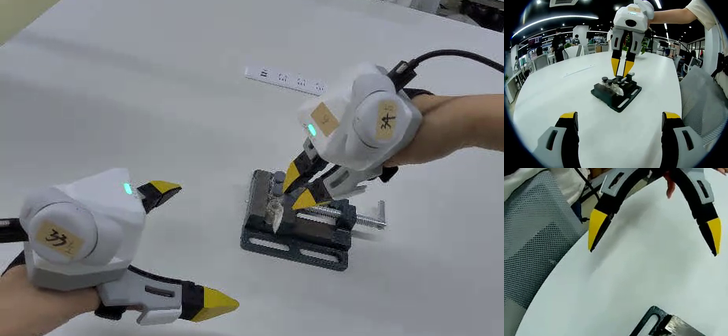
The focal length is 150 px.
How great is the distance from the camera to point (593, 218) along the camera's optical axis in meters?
0.171

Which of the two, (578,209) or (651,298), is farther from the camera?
(578,209)

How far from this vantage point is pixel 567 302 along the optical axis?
0.224 m

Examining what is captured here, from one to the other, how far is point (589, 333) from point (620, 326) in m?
0.051

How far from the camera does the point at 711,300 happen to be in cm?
18.0

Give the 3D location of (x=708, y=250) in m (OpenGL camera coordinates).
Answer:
(0.164, 0.009, -0.224)

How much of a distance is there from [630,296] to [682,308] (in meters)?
0.081

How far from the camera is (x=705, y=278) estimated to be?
199 millimetres

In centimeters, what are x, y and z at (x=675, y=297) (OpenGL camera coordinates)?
(8.7, -6.7, -19.5)

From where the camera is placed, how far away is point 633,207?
301mm

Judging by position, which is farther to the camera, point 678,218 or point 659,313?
point 678,218

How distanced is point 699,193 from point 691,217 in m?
0.133

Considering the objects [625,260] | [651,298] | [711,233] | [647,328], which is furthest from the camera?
[625,260]

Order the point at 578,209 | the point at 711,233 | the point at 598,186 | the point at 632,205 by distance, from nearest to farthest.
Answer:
the point at 711,233 → the point at 632,205 → the point at 578,209 → the point at 598,186

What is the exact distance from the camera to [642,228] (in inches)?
10.56

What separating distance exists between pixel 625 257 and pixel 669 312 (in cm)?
11.2

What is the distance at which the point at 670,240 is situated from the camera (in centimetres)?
24.5

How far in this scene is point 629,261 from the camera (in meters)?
0.238

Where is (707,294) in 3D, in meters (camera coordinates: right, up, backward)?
(0.141, -0.063, -0.186)

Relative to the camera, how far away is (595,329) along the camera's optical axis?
19.4 centimetres

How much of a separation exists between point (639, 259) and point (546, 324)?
19.9 centimetres

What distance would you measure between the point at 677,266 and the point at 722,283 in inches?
3.32

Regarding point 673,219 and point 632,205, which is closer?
point 673,219
